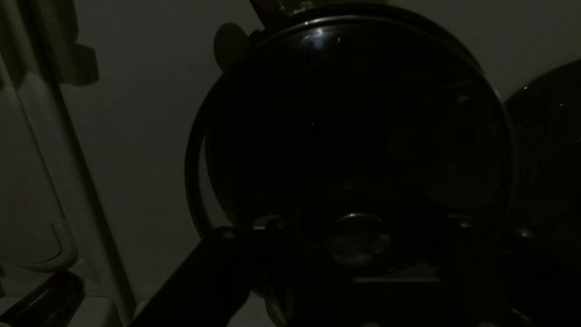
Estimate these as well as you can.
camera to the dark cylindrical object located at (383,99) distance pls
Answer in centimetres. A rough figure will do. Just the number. 16
